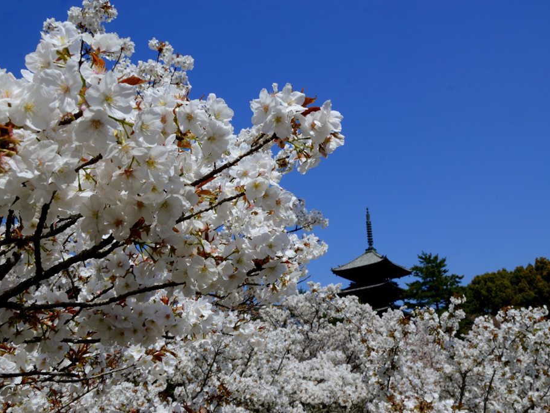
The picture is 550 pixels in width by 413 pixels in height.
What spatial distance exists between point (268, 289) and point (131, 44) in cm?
563

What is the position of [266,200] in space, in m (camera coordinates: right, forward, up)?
(-0.04, 1.56, 0.03)

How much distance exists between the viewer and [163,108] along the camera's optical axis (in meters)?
1.32

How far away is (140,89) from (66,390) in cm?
447

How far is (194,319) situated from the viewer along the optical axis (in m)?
2.22

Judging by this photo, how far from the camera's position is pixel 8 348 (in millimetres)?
2168

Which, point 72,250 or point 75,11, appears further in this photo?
point 75,11

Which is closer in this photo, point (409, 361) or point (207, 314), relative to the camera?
point (207, 314)

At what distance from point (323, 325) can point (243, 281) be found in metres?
11.2

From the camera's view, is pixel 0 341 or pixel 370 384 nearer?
pixel 0 341

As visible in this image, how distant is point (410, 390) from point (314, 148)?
679cm

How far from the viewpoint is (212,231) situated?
1.79 metres

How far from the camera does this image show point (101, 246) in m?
1.42

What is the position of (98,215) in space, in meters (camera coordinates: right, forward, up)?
(-0.65, 1.31, -0.03)

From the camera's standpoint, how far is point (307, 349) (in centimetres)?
1188

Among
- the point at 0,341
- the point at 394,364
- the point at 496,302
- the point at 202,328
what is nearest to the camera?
the point at 0,341

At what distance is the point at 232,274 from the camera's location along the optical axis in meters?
1.74

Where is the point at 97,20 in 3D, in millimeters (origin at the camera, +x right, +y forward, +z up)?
(-2801, 5599, 2927)

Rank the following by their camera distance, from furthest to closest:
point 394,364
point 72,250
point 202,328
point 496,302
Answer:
point 496,302 → point 394,364 → point 72,250 → point 202,328

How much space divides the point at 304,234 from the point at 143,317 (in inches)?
133

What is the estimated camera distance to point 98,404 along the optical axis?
4.85 metres

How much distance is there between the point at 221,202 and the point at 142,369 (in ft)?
11.3

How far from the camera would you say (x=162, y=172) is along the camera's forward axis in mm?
1170
